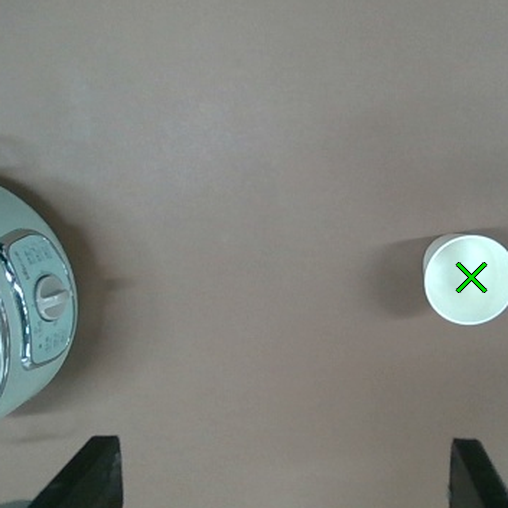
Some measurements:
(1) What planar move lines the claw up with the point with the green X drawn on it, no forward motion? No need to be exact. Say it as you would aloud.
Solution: Fourteen centimetres to the right / one centimetre up
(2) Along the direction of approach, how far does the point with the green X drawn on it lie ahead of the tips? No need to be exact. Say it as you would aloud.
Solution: Thirty-four centimetres
